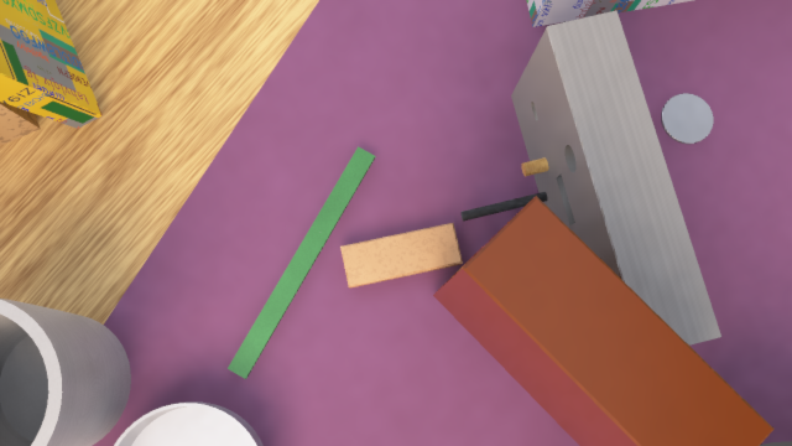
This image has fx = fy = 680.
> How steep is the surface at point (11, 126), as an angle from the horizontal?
90 degrees
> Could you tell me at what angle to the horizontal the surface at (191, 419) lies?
0 degrees
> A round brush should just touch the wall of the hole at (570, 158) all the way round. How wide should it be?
1.1 centimetres
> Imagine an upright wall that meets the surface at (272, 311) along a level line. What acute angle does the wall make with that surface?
90 degrees
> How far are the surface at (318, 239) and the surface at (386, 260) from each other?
3.4 centimetres
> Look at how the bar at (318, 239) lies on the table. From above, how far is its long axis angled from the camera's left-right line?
61 degrees
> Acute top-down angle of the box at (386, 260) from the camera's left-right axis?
12 degrees
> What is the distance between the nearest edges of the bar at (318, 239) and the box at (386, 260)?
0.8 centimetres
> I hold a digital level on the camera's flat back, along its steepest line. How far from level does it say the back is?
10 degrees
